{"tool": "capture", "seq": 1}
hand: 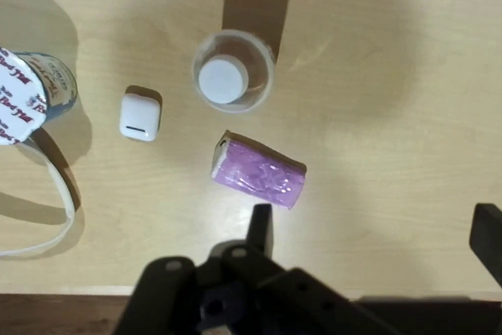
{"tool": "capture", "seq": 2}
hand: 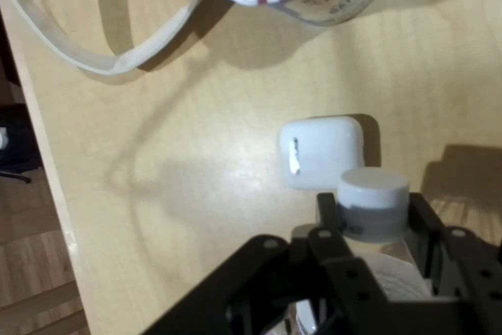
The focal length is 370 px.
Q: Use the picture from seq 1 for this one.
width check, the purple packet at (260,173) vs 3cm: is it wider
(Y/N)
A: Y
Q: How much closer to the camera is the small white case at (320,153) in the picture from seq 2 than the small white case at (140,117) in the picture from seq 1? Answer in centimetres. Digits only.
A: 22
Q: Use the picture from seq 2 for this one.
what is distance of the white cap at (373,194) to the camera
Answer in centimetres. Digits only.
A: 15
